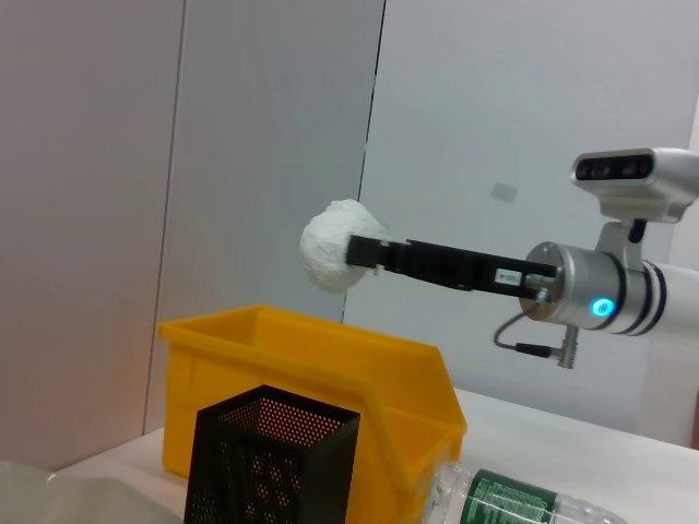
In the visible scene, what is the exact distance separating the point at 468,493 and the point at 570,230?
0.487 meters

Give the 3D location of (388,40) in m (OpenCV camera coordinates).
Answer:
(0.063, -0.308, 0.919)

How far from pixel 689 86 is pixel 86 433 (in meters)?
0.752

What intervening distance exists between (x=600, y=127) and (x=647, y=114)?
5.4cm

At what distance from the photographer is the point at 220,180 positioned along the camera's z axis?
0.643 meters

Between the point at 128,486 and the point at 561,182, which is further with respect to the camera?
the point at 561,182

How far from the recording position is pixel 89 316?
520 mm

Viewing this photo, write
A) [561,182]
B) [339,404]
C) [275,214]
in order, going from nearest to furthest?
1. [339,404]
2. [275,214]
3. [561,182]

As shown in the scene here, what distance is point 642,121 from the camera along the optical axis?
814 mm

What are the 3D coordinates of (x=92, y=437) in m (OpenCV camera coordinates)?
(-0.203, 0.141, 0.547)

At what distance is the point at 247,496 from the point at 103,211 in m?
0.264

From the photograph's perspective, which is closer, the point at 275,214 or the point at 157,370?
the point at 157,370

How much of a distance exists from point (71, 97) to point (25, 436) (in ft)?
0.804

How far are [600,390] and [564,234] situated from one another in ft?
0.667

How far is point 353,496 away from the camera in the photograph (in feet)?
1.495

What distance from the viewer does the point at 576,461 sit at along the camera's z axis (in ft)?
2.221

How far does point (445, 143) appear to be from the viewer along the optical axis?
0.900 m

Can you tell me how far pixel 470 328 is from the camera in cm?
90.4

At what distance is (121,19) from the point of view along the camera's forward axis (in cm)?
50.1

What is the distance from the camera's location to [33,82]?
442mm

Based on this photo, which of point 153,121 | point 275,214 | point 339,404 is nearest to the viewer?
point 339,404

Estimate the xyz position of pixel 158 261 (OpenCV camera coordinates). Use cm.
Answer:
(-16.0, -0.3, 58.1)

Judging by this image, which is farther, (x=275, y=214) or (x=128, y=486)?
(x=275, y=214)
